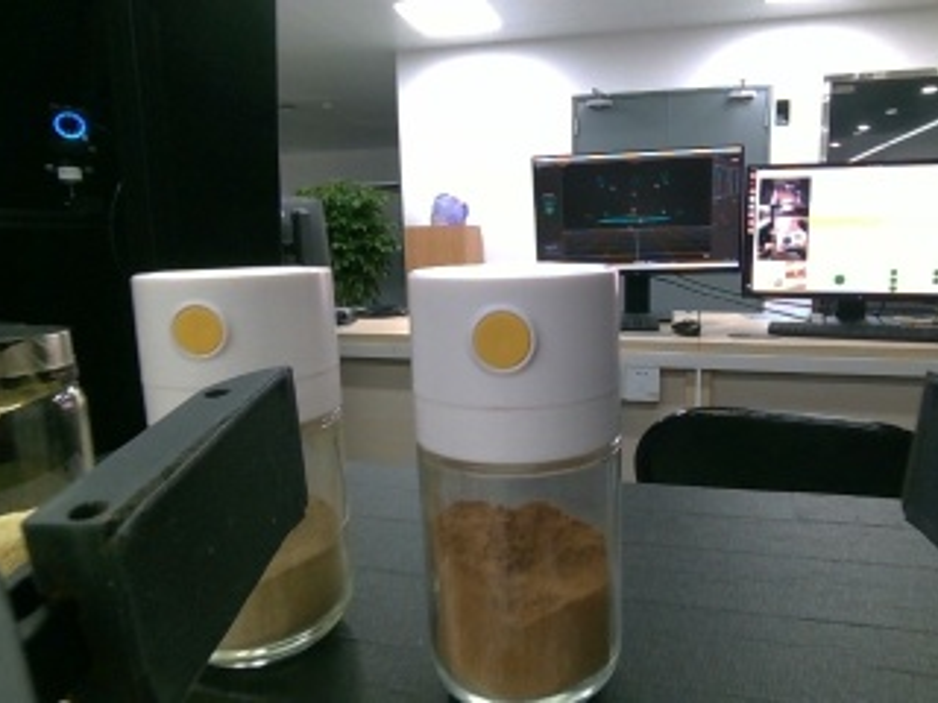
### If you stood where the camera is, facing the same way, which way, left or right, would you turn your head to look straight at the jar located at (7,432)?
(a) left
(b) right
(a) left

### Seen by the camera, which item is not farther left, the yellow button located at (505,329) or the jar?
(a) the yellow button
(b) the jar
(a) the yellow button

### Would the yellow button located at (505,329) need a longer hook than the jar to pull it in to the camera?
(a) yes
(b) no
(b) no

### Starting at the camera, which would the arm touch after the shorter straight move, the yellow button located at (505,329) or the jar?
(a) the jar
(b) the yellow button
(b) the yellow button

